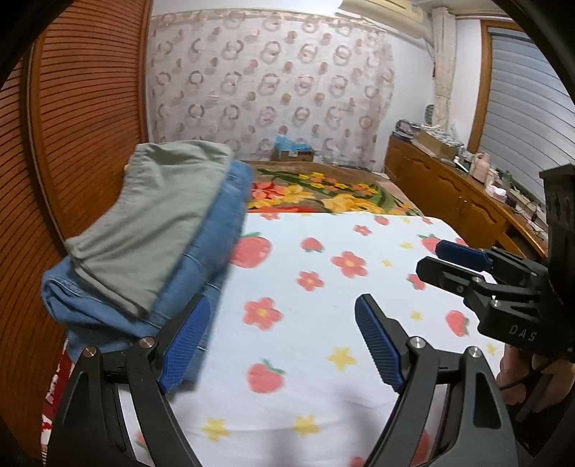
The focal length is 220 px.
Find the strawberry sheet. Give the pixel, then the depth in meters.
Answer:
(322, 360), 0.205 meters

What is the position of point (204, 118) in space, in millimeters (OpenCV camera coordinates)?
(-758, -1204, 1825)

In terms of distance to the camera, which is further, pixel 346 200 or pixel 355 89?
pixel 355 89

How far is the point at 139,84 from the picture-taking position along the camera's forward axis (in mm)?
743

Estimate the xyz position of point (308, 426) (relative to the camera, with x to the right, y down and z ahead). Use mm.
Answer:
(23, 165, 149)

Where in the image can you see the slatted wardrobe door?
(79,107)

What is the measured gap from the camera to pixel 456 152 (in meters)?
1.361

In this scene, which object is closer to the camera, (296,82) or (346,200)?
(346,200)

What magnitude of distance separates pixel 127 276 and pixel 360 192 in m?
1.234

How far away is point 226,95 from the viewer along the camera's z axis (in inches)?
67.09

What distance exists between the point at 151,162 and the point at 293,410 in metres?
0.313

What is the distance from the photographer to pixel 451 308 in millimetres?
259

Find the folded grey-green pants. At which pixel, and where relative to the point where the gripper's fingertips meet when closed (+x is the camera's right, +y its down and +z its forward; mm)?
[159,215], offset (-113, -60, 50)

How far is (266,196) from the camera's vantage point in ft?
3.305

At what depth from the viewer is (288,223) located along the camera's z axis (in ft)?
1.270

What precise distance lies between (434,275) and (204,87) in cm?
228.3

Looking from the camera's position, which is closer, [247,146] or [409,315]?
[409,315]

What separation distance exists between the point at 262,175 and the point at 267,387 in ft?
3.853

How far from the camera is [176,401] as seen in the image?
0.151 meters

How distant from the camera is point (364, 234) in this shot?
1.258 feet
